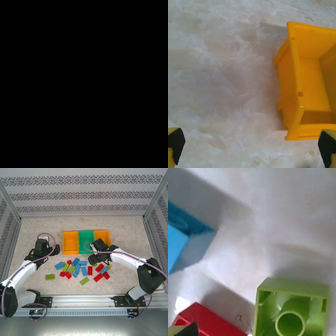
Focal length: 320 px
**What distance separates the point at (283, 258) from the camera? (Unit: m) Roughly is fine.**
0.16 metres.

**Please identify which of the lime green brick at (291, 321) and the point at (174, 274) is nearest the camera.**
The lime green brick at (291, 321).

**i need the depth for the point at (255, 195)
(Unit: m) Roughly is fine.**
0.16 metres.

**how far away is the point at (284, 261) from the camera in this shot
(Unit: m) Roughly is fine.**
0.16 metres.

